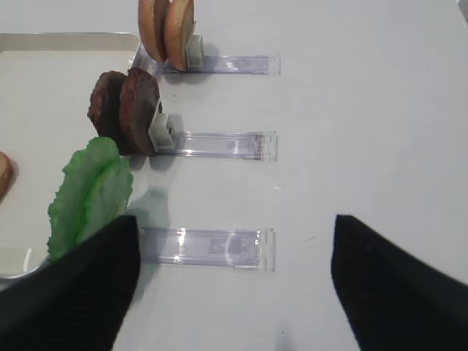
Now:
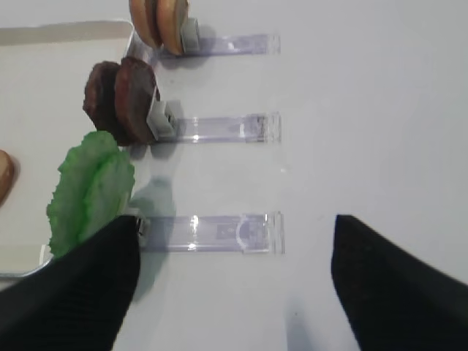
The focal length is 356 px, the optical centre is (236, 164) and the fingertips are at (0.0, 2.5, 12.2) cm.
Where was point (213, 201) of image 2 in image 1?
[208, 215]
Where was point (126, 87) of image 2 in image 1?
[131, 97]
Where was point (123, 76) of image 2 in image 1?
[129, 86]
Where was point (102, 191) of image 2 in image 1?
[102, 195]
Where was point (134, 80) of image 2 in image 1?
[140, 90]
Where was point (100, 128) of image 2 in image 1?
[103, 135]
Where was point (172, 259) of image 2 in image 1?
[163, 271]
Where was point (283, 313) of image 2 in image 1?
[270, 330]
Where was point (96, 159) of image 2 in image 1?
[99, 164]
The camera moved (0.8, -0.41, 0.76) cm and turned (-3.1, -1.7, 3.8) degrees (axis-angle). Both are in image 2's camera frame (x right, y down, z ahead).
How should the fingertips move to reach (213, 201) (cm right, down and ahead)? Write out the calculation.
Match in image 1: (208, 215)
Lens distortion: small
Without the rotation = (208, 215) rotated by (3.1, 1.7, -3.8) degrees = (222, 197)
Parallax in x = 222 - 213 = 9 px, too small to triangulate
Estimated depth ≈ 35.7 cm
Right of the camera = (x - centre x) · depth / focal length = (213 - 236) · 35.7 / 356 = -2.3 cm
Down from the camera = (y - centre y) · depth / focal length = (201 - 164) · 35.7 / 356 = 3.7 cm
Offset = (right, down, depth) - fingertips = (-2.3, 3.7, 35.7) - (0.0, 2.5, 12.2) = (-2.3, 1.2, 23.5) cm
Between the fingers? no
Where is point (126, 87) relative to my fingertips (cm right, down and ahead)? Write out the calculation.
Match in image 1: (131, 97)
Lens distortion: small, but the shift is too small to rely on once the turn is undone
Estimated depth ≈ 33.3 cm
Right of the camera = (x - centre x) · depth / focal length = (126 - 236) · 33.3 / 356 = -10.3 cm
Down from the camera = (y - centre y) · depth / focal length = (87 - 164) · 33.3 / 356 = -7.2 cm
Offset = (right, down, depth) - fingertips = (-10.3, -7.2, 33.3) - (0.0, 2.5, 12.2) = (-10.3, -9.7, 21.1) cm
Between the fingers? no
